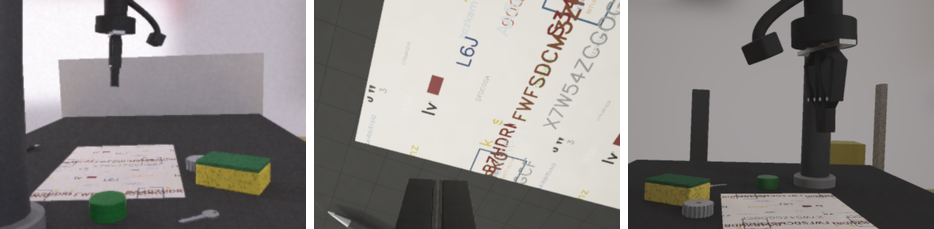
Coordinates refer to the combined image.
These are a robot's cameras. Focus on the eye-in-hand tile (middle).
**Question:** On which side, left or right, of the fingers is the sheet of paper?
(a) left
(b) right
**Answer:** b

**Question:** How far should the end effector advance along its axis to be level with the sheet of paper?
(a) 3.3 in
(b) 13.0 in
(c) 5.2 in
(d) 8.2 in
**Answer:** c

